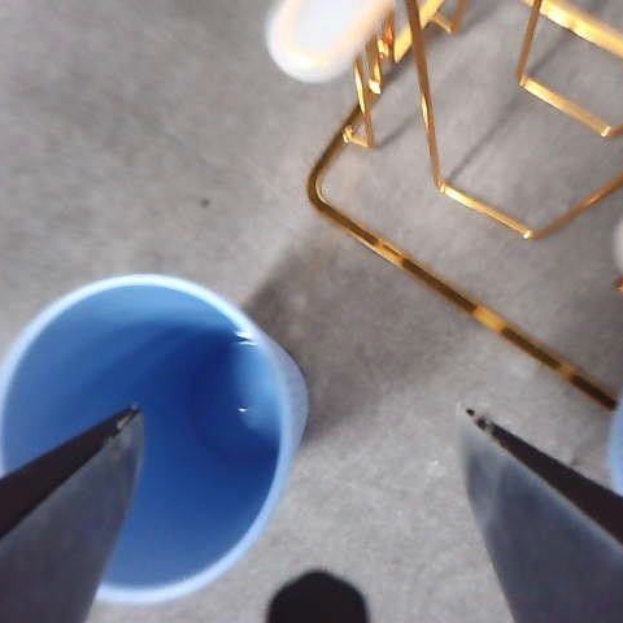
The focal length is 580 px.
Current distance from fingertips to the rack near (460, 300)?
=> 13.2 centimeters
